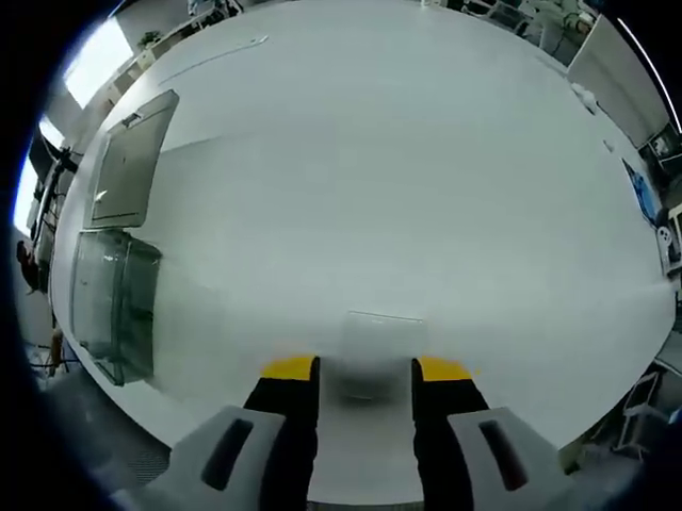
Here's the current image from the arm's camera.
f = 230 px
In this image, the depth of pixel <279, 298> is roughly 13.0 cm.
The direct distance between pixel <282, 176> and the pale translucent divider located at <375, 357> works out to 13.8 cm.
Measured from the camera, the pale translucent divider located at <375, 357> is 12.3 cm away.
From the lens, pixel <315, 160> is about 15.4 cm away.
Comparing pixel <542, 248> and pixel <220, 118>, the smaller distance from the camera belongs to pixel <542, 248>.
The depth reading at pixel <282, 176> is 15.0 cm.
